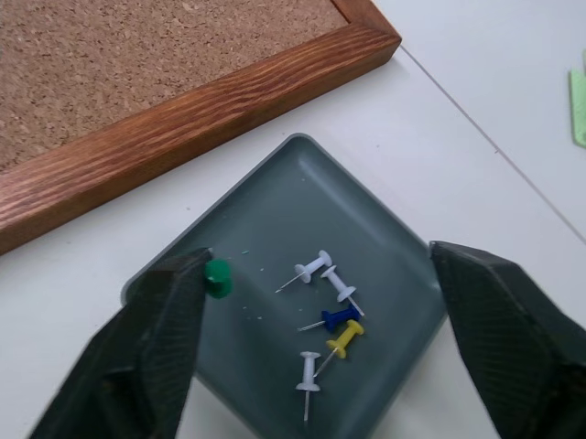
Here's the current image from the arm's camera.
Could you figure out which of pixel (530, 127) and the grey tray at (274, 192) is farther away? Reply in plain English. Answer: Between pixel (530, 127) and the grey tray at (274, 192), the greater distance from the camera belongs to pixel (530, 127).
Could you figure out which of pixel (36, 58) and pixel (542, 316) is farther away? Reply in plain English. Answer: Between pixel (36, 58) and pixel (542, 316), the greater distance from the camera belongs to pixel (36, 58).
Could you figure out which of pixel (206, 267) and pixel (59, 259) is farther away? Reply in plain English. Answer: Between pixel (206, 267) and pixel (59, 259), the greater distance from the camera belongs to pixel (59, 259).
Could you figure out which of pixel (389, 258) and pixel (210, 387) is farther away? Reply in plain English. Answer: Between pixel (389, 258) and pixel (210, 387), the greater distance from the camera belongs to pixel (389, 258).
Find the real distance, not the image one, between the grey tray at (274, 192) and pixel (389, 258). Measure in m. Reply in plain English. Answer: distance from the grey tray at (274, 192) to pixel (389, 258) is roughly 0.056 m
